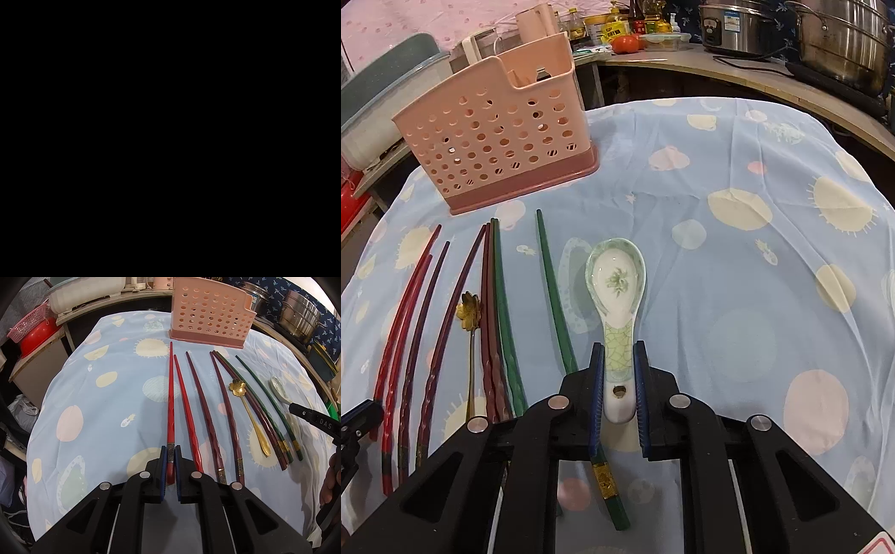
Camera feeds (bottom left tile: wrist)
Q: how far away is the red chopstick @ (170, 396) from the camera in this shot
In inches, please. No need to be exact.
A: 6
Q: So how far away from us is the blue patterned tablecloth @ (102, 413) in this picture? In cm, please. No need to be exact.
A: 14
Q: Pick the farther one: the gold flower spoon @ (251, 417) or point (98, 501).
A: gold flower spoon @ (251, 417)
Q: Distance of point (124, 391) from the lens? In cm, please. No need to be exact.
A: 16
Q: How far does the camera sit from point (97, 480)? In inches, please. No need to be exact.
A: 4
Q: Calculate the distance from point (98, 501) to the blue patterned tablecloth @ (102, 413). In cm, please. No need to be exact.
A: 11
